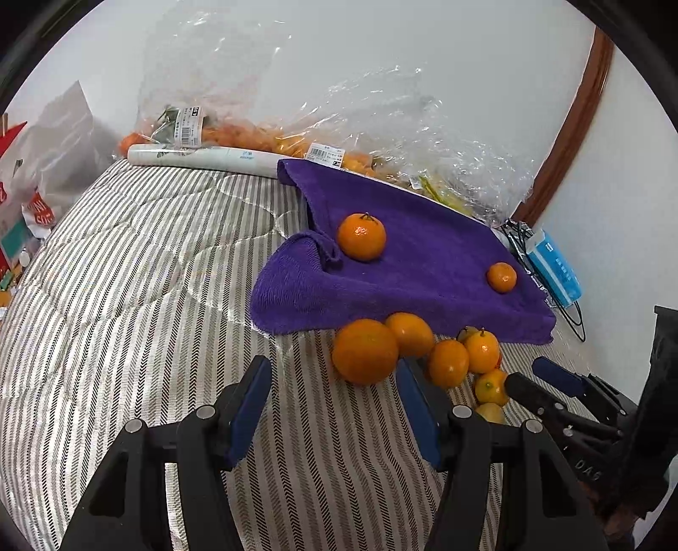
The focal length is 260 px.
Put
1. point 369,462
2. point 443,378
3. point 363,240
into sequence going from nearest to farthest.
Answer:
point 369,462 → point 443,378 → point 363,240

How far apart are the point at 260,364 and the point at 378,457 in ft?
0.292

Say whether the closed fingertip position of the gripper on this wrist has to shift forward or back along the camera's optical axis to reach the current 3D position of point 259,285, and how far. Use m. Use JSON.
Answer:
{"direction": "forward", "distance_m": 0.026}

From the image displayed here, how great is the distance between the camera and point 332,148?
1.150ft

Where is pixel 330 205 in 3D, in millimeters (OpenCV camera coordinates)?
(-5, -103, 293)

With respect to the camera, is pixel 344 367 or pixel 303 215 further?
pixel 303 215

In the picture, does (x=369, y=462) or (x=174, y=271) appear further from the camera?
(x=174, y=271)

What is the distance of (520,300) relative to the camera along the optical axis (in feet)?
0.987

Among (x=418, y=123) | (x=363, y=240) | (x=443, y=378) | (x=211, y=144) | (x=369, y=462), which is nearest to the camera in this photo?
(x=369, y=462)

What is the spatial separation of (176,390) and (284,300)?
8.4cm

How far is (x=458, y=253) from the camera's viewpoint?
1.099 ft

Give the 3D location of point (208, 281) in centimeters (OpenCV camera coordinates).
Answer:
(-9.1, -0.9, 17.3)

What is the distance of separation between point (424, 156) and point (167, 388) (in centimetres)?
48.1

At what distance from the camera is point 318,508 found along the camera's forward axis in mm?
97

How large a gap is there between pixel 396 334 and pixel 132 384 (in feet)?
0.546

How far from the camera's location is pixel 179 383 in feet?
0.390

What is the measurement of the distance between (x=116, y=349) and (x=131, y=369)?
0.019 metres

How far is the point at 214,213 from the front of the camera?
22.6 centimetres

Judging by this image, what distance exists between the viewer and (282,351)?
157mm

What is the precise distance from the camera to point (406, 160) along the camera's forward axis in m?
0.389

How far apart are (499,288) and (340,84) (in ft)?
1.252

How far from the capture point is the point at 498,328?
0.225 metres

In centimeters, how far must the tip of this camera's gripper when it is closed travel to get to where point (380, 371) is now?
3.2

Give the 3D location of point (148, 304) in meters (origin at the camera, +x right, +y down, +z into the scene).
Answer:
(-0.125, 0.007, 0.142)

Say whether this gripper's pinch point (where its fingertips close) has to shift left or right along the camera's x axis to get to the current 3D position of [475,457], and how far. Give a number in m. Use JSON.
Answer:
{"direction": "right", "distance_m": 0.039}

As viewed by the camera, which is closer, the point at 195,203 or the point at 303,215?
the point at 195,203

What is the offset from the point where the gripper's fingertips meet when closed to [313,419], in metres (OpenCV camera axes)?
(-0.012, 0.035, 0.003)
